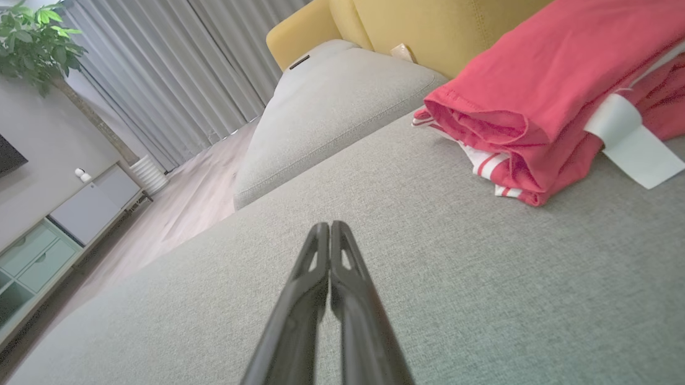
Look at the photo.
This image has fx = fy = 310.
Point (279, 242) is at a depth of 0.30 metres.
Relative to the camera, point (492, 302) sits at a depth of 0.17 metres.
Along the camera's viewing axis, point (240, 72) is 3.54 metres out.
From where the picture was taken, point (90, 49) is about 3.25 metres away.
